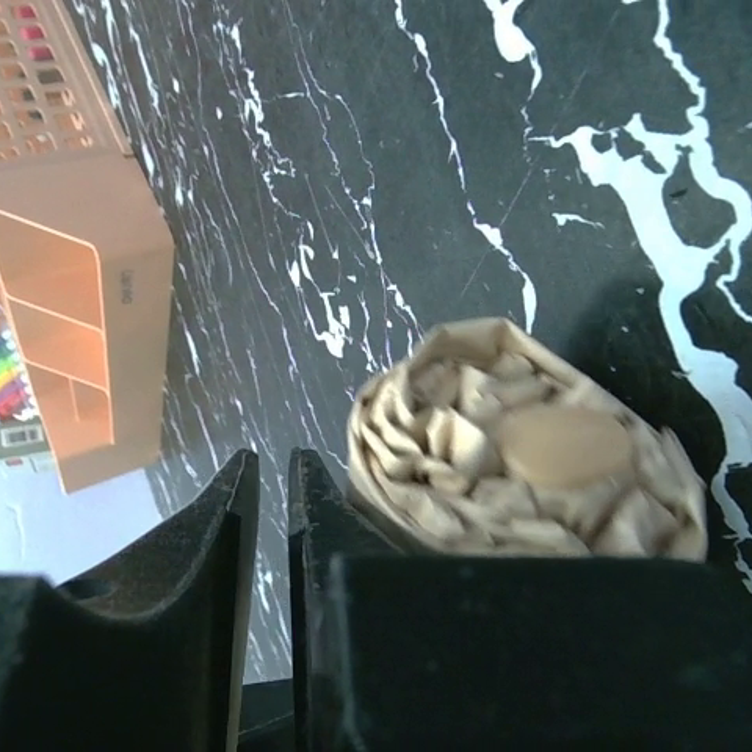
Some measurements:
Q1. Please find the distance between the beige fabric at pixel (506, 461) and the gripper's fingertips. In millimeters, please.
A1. 57 millimeters from the fingertips.

